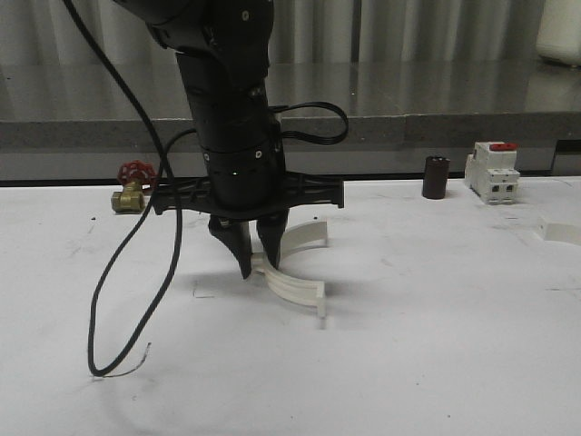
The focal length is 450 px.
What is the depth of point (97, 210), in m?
0.582
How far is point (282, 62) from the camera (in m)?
1.281
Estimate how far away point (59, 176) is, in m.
0.664
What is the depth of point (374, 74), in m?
1.247
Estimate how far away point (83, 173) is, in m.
0.662
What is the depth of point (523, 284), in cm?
41.3
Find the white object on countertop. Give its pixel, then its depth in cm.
(559, 38), 101.3 cm
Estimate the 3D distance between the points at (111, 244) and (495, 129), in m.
0.525
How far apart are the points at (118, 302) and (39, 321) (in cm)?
6.3
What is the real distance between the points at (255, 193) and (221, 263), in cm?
13.6
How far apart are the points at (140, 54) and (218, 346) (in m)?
1.098
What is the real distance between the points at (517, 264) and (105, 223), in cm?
46.5
